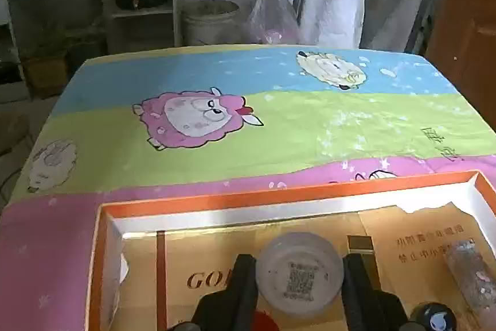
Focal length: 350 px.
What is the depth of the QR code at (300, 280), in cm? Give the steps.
Actual size ≈ 1.2 cm
Edges: (297, 299), (303, 264)
Size in the image = √((303 - 297)² + (299 - 264)²) = 36 px
Depth = focal length × actual size / size in the image = 350 × 1.2 / 36 = 11.7 cm
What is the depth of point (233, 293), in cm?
9.7
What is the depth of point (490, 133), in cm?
40.1
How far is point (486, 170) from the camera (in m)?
0.339
